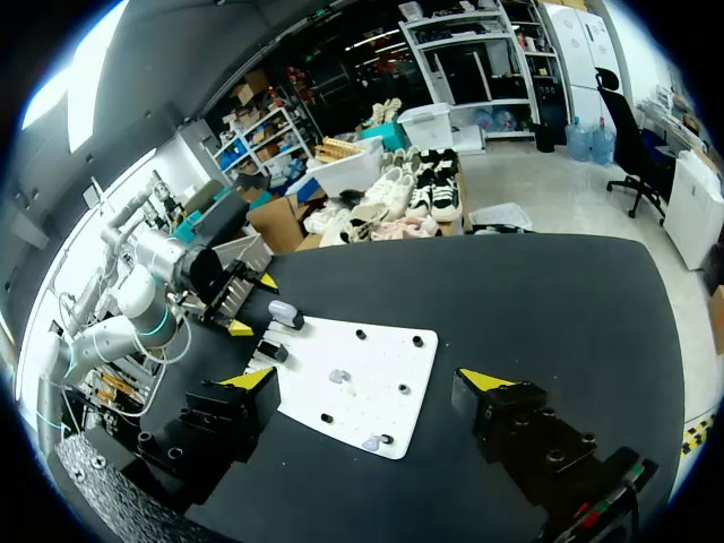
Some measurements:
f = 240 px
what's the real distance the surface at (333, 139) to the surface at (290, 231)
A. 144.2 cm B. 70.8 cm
B
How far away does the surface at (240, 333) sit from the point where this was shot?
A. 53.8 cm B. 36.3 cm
B
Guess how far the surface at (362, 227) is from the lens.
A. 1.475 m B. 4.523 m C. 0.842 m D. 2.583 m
C
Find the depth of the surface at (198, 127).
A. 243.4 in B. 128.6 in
B
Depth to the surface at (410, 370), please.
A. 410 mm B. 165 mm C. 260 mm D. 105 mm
C
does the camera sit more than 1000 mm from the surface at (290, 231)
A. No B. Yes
B
